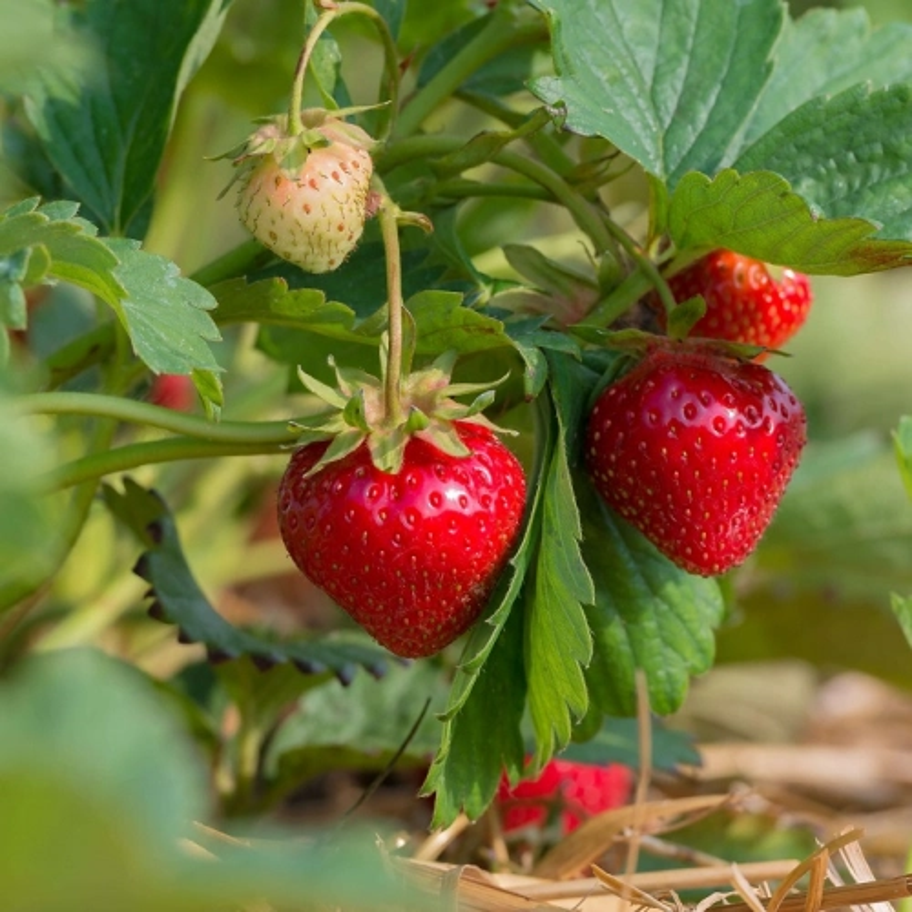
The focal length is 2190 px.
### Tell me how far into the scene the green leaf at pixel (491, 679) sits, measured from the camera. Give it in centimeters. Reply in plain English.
In this image, the depth of the green leaf at pixel (491, 679) is roughly 33.6cm.

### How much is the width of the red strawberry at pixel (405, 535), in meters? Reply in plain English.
A gripper closing on the red strawberry at pixel (405, 535) needs an opening of about 0.034m.

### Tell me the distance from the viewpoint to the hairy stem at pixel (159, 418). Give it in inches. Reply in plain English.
From the viewpoint of this photo, the hairy stem at pixel (159, 418) is 12.6in away.

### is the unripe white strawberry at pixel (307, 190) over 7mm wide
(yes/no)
yes

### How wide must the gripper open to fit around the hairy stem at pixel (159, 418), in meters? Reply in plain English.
The span of the hairy stem at pixel (159, 418) from edge to edge is 0.003m.

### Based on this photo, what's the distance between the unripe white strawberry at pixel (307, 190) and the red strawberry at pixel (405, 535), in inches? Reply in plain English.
From the unripe white strawberry at pixel (307, 190) to the red strawberry at pixel (405, 535) it is 2.0in.

